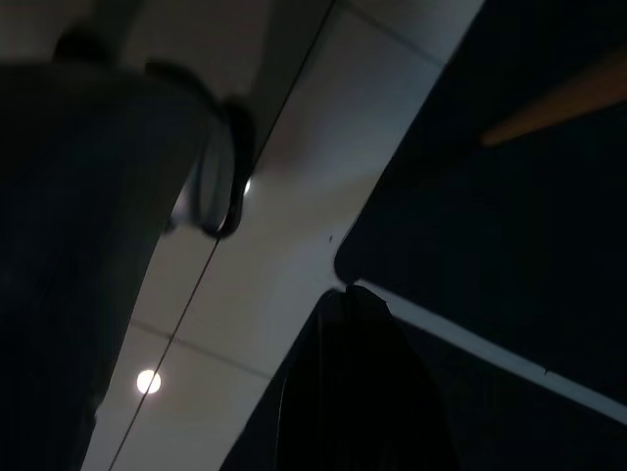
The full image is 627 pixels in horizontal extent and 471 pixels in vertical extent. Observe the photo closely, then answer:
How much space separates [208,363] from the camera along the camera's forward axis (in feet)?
2.05

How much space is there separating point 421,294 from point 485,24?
37.7 centimetres

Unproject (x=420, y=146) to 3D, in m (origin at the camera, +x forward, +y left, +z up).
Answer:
(0.557, -0.149, 0.117)

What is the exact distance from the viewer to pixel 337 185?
56.6 cm

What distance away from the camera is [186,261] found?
1.943 feet

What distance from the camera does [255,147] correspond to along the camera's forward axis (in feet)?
1.79

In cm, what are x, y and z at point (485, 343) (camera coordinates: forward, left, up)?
(60.5, -26.1, -17.3)

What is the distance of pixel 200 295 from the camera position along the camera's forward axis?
600 millimetres

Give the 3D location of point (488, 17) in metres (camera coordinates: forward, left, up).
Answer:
(0.521, -0.229, 0.280)

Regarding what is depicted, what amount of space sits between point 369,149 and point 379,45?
136 millimetres

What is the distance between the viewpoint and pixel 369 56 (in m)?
0.53

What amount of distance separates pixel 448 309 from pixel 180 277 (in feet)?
1.32

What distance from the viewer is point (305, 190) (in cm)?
56.6

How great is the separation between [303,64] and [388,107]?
13.0 centimetres

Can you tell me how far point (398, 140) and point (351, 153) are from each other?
6.8cm

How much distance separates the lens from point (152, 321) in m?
0.61

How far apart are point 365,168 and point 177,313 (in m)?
0.36

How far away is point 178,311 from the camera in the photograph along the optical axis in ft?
2.00
